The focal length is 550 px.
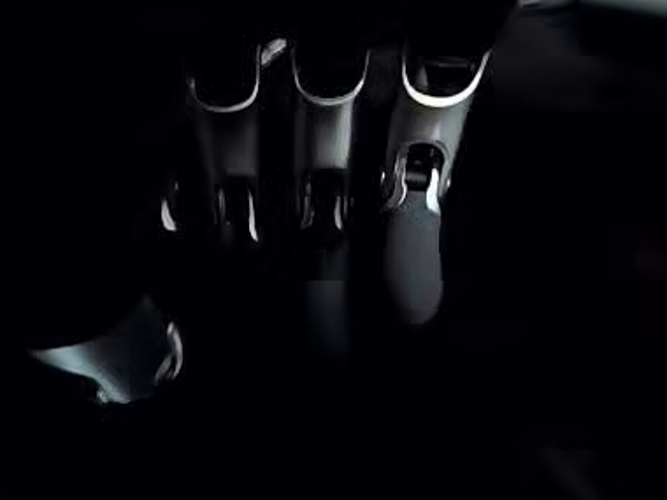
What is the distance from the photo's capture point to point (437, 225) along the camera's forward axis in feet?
0.386

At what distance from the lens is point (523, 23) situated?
127 mm

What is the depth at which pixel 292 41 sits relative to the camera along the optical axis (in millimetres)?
64

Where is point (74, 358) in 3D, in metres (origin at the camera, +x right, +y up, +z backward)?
(-0.045, -0.019, -0.091)

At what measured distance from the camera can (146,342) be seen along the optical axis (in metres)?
0.093

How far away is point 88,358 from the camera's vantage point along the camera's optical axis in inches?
3.54

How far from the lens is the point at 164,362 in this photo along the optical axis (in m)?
0.102

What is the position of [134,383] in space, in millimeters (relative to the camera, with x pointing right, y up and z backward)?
(-37, -25, -98)

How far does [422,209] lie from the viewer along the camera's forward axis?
0.113 metres

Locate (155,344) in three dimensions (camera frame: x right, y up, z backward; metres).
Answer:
(-0.032, -0.017, -0.095)

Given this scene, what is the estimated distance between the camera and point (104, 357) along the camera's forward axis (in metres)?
0.090

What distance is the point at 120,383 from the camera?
0.096m
